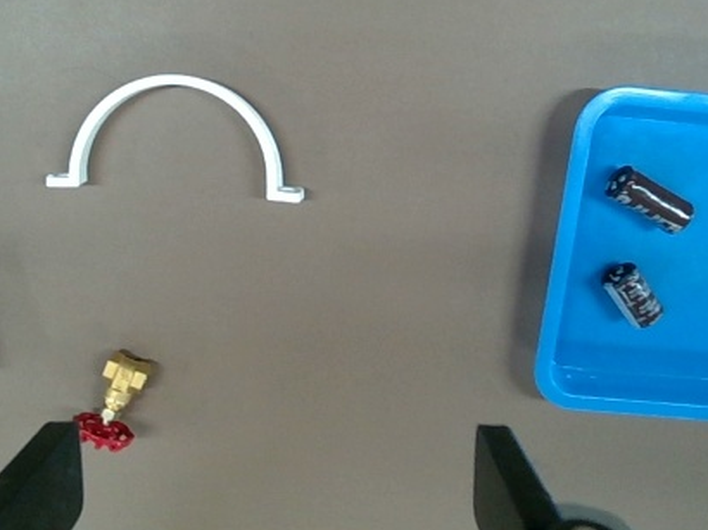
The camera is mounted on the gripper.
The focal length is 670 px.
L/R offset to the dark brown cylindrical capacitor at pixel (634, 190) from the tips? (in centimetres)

25 to the right

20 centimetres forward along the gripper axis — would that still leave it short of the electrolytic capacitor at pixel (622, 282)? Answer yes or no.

Yes.

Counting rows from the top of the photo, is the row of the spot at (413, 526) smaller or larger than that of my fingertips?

Larger.

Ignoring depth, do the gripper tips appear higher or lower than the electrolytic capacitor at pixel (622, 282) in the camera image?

Lower.

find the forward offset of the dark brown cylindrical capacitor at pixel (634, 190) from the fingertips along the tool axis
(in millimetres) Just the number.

355

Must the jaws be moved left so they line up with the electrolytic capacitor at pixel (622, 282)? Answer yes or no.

No.

